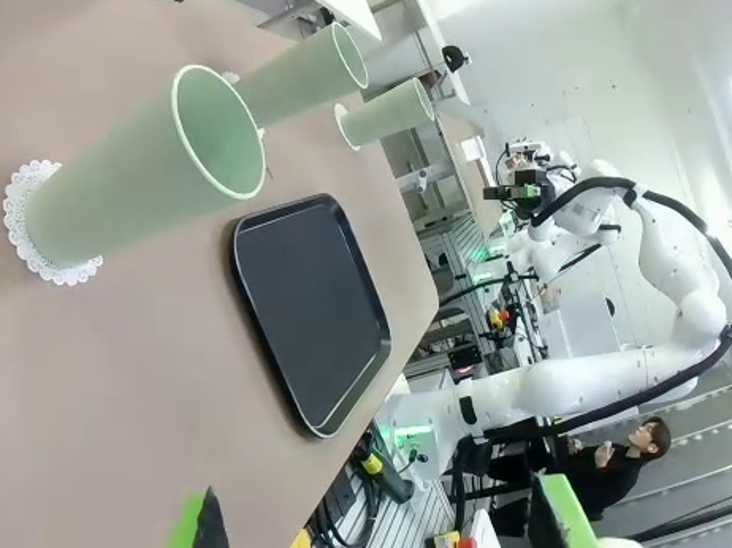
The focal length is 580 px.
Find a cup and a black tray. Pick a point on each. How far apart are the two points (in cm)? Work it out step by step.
Cup: pixel (184, 159), depth: about 28.5 cm
Black tray: pixel (311, 298), depth: about 71.0 cm
Gap across the image: about 7.4 cm
Depth gap = 71.0 - 28.5 = 42.5 cm
Distance = sqrt(gap across the image^2 + depth gap^2) = sqrt(7.4^2 + 42.5^2) = 43.1 cm
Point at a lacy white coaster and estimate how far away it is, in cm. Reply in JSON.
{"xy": [22, 184], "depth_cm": 35.2}
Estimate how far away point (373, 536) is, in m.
0.971
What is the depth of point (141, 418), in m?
0.403
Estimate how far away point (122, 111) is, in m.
0.474
